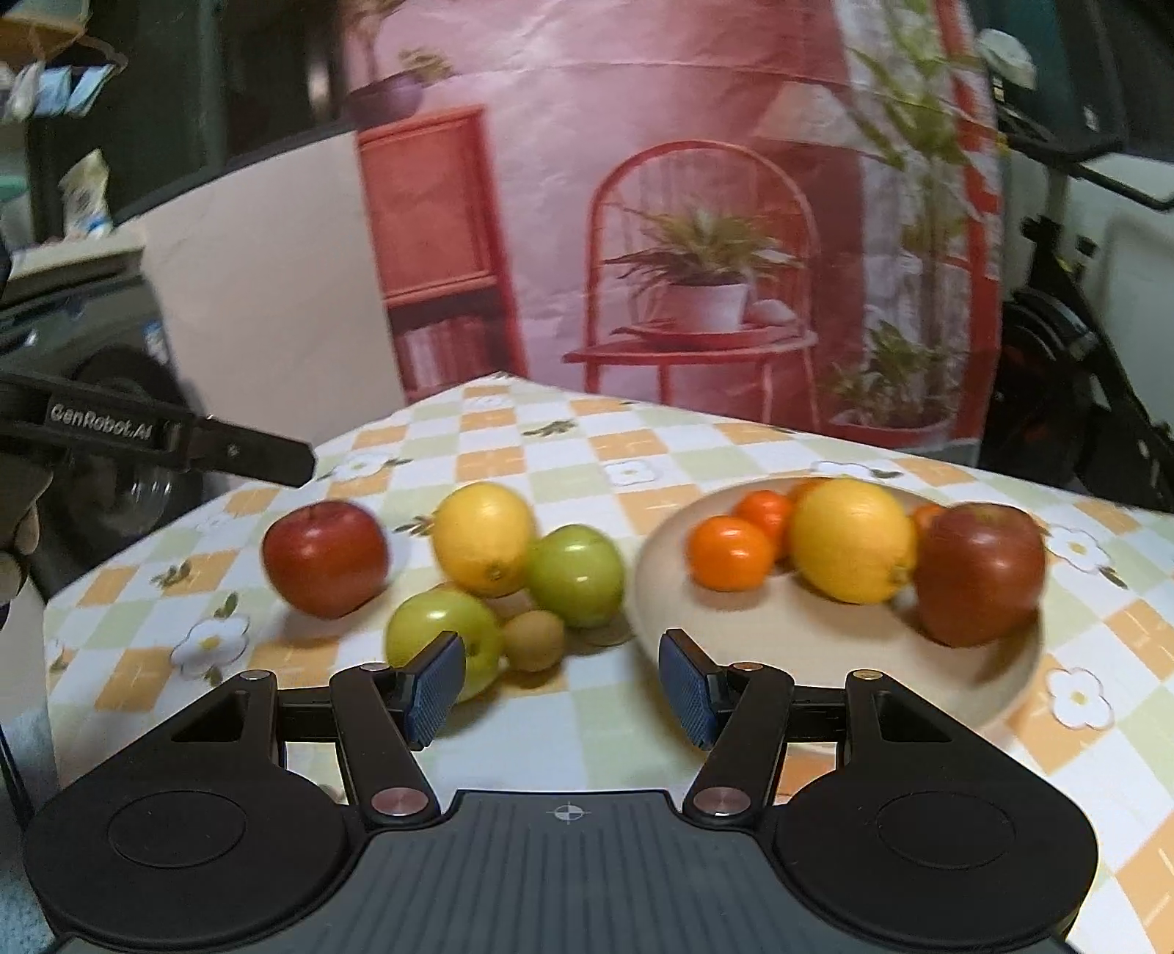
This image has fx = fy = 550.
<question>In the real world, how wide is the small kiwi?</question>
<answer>2.6cm</answer>
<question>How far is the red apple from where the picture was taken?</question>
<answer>24.8cm</answer>
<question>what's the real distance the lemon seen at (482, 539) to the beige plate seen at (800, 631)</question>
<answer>15.0cm</answer>
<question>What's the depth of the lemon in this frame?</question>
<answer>25.1cm</answer>
